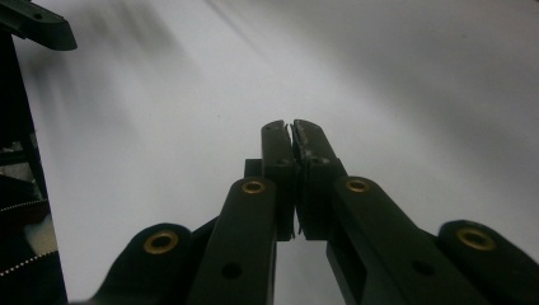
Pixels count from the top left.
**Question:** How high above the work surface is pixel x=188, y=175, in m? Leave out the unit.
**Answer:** 0.000

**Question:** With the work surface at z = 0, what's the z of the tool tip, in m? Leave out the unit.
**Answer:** 0.029

